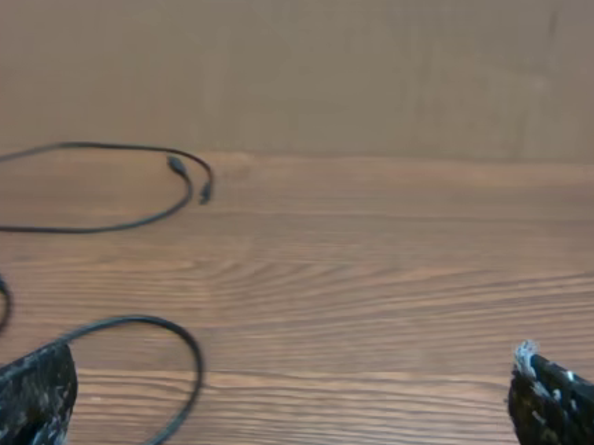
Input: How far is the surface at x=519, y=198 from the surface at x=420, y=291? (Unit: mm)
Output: About 230 millimetres
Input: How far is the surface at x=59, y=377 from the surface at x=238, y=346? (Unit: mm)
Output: About 237 millimetres
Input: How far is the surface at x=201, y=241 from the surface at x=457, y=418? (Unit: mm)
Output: About 268 millimetres
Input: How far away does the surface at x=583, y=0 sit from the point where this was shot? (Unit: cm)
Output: About 52 centimetres
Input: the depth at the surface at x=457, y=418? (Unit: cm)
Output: About 28 centimetres
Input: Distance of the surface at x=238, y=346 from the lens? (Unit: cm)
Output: About 32 centimetres
